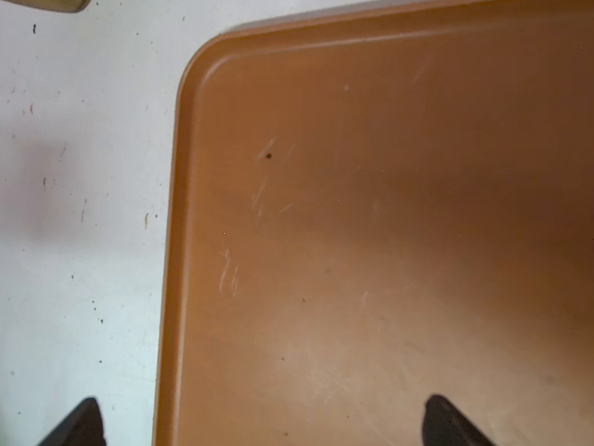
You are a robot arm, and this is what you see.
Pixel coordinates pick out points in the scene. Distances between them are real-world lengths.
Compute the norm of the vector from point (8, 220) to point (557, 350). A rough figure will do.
16 inches
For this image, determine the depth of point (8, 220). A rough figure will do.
13 inches
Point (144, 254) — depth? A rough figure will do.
10 inches
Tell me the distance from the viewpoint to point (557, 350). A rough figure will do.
6 inches
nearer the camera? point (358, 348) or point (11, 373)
Point (358, 348)
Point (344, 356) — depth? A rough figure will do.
8 inches
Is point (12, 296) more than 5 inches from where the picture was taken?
Yes
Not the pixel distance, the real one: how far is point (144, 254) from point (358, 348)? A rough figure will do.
6 inches
